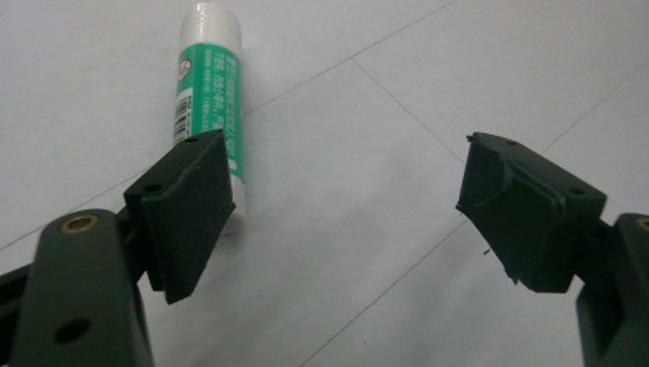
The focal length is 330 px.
[request] Which of the spot at pixel x=185, y=175 and the green glue stick @ x=208, y=98 is at the front, depth-wise?
[reply] the spot at pixel x=185, y=175
[request] From where this photo was taken, how far away is the spot at pixel x=213, y=286? No need to be exact.
[reply] approx. 116 millimetres
[request] Identify the one closer to the camera: the spot at pixel x=571, y=63 or the spot at pixel x=316, y=324.
[reply] the spot at pixel x=316, y=324
[request] Camera-to-spot at pixel x=153, y=37 range? No need to be exact.
[reply] approx. 164 millimetres
[request] From where this photo was taken, how far away is the spot at pixel x=110, y=242? No need to be exact.
[reply] approx. 64 millimetres
[request] distance from camera to the spot at pixel x=48, y=43? No need to be exact.
[reply] approx. 158 millimetres
[request] Estimate the distance that separates the spot at pixel x=153, y=37 and the green glue stick @ x=208, y=98. No need to be exact.
[reply] approx. 76 millimetres
